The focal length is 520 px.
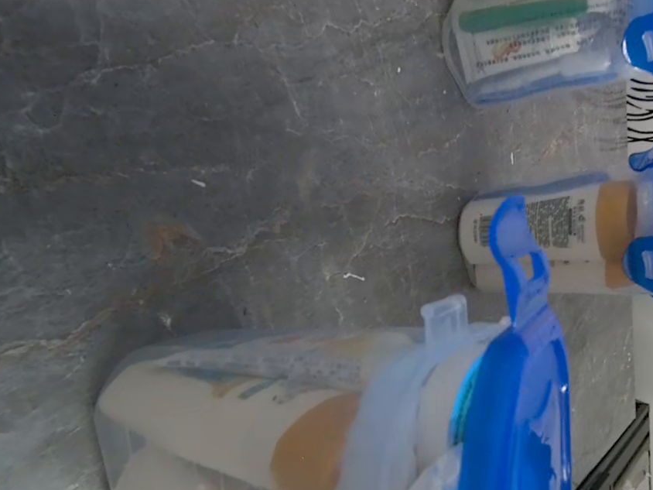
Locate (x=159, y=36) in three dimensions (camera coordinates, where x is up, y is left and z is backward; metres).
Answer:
(0.071, 0.058, -0.232)

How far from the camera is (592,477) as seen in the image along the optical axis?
513 millimetres

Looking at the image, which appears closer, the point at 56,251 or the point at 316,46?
the point at 56,251

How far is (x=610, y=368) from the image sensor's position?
0.568m

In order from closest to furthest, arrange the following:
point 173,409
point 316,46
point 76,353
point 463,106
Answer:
point 173,409 < point 76,353 < point 316,46 < point 463,106

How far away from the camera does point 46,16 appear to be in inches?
8.22

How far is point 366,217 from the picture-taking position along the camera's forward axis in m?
0.300

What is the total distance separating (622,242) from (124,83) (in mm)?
243

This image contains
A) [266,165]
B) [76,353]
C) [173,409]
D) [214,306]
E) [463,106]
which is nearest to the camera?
[173,409]

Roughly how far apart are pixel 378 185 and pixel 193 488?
19.1 centimetres

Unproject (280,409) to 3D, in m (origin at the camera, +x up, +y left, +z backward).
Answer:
(-0.041, 0.011, -0.139)

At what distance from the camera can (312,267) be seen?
27.1 centimetres

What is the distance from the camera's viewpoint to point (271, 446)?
13.4 centimetres

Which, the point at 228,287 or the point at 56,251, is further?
the point at 228,287

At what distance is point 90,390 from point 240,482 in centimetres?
8.5

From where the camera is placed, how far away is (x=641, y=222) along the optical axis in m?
0.256

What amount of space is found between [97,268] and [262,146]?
0.284 ft

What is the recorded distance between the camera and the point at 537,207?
1.022ft

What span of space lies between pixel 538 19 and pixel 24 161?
261 mm

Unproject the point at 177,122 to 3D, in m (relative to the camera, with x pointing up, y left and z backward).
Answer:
(0.042, 0.053, -0.233)

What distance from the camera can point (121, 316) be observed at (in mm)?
212

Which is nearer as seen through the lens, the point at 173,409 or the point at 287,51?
the point at 173,409

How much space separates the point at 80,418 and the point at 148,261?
2.22 inches
